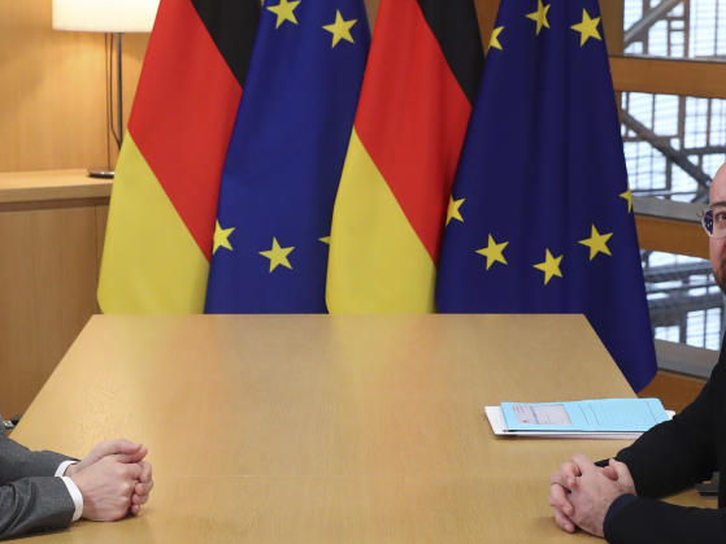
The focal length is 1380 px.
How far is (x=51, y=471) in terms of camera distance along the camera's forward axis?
7.36ft

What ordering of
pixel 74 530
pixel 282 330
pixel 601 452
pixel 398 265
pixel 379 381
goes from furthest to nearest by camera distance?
pixel 398 265 → pixel 282 330 → pixel 379 381 → pixel 601 452 → pixel 74 530

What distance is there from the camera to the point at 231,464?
232 cm

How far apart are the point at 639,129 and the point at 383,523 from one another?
3.38 metres

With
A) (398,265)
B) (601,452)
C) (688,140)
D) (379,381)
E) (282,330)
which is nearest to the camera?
(601,452)

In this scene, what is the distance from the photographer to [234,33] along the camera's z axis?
438 centimetres

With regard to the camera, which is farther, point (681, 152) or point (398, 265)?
point (681, 152)

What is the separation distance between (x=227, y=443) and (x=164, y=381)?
18.4 inches

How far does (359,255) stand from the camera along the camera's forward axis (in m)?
4.18

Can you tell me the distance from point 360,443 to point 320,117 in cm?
201

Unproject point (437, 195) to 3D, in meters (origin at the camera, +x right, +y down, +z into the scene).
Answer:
(0.23, -0.23, 4.23)

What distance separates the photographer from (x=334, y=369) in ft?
9.74

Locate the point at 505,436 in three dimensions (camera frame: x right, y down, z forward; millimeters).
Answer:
(256, 296, 2478)

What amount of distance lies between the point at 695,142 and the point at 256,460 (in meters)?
3.13

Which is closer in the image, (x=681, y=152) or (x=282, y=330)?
(x=282, y=330)

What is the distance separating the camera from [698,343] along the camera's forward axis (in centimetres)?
523

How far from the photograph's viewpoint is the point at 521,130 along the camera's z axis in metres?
4.23

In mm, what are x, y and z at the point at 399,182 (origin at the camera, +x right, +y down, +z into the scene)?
(109, -269, 4179)

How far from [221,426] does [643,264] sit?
9.89 feet

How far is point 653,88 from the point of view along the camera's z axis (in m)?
5.06

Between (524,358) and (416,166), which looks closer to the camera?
(524,358)

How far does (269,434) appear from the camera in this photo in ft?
8.18

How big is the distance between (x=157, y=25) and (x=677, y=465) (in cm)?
260
